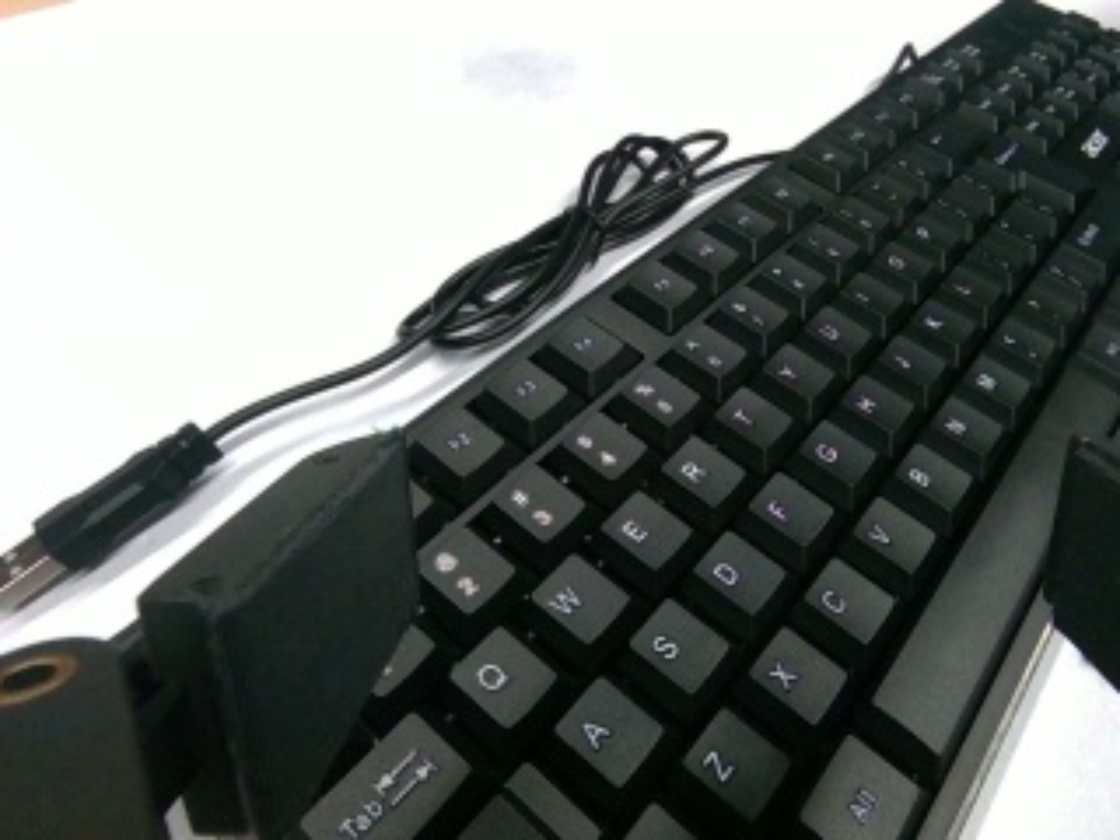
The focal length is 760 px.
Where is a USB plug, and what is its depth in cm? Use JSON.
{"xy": [99, 516], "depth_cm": 15.0}
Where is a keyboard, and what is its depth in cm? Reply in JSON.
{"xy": [733, 477], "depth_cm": 15.9}
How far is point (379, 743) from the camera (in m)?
0.12
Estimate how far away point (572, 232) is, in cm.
22.0
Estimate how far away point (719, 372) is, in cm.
17.6
